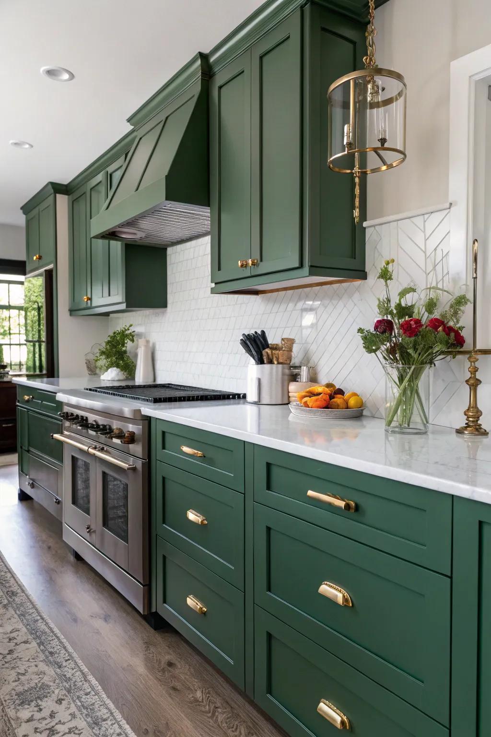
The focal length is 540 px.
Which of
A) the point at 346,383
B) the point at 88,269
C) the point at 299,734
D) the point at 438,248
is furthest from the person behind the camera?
the point at 88,269

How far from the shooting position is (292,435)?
1666 millimetres

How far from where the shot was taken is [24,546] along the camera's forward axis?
133 inches

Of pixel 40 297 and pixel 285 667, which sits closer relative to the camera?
pixel 285 667

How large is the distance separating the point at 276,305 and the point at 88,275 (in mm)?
2217

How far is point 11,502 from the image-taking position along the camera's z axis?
4359mm

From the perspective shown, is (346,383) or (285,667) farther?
(346,383)

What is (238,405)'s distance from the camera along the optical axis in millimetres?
2518

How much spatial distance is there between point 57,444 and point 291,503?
8.19 ft

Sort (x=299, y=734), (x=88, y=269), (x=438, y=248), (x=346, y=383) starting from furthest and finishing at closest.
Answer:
1. (x=88, y=269)
2. (x=346, y=383)
3. (x=438, y=248)
4. (x=299, y=734)

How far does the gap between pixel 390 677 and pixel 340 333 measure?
1.41m

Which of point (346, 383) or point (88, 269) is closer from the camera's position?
point (346, 383)

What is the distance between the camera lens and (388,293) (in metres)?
2.03

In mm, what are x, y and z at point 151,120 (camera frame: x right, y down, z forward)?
(-547, -1441, 3156)

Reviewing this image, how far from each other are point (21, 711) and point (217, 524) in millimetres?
903

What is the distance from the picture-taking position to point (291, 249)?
2.14 metres

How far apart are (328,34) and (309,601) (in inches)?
80.6

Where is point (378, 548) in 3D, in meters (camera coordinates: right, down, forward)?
(0.31, 0.42, 1.27)

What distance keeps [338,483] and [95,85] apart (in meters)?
2.64

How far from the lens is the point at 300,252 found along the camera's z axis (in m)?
2.10

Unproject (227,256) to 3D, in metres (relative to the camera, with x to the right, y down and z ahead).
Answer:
(-0.08, -0.52, 2.54)

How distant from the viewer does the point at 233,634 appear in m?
1.84

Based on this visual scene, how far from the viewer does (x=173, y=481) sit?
221cm
